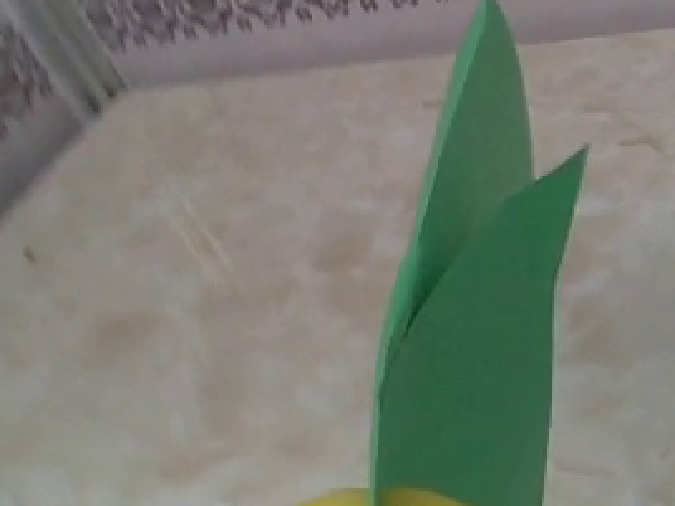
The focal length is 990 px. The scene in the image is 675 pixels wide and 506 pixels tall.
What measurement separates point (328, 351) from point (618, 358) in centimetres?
15.0

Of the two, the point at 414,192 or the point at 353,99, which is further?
the point at 353,99

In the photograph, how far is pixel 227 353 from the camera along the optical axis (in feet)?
1.777

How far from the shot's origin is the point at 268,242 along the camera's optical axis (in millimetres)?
604

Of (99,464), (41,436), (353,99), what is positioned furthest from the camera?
(353,99)

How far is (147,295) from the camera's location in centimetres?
61.6

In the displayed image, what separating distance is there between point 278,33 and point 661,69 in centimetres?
30.9

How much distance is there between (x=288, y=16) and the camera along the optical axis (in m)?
0.740

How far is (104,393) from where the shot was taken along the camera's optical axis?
0.561 metres

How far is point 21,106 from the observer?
83.4 centimetres

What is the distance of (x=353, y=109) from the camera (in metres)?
0.681

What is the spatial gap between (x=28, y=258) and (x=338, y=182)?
0.800ft

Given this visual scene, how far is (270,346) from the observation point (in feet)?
1.744

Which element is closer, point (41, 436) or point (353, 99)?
point (41, 436)

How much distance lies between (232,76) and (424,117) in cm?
23.3

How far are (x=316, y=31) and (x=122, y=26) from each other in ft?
0.623

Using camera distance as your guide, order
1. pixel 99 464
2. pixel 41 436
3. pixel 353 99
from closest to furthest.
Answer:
pixel 99 464 < pixel 41 436 < pixel 353 99

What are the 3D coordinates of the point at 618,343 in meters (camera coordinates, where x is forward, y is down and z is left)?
(0.433, 0.039, -0.123)

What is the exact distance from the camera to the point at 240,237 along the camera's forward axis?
0.621 meters

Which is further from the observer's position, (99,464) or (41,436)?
(41,436)

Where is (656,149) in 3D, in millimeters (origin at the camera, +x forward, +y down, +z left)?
(514, -55, -168)

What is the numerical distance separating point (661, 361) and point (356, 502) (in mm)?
354

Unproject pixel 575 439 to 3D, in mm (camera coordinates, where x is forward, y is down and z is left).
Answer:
(407, 75, -97)
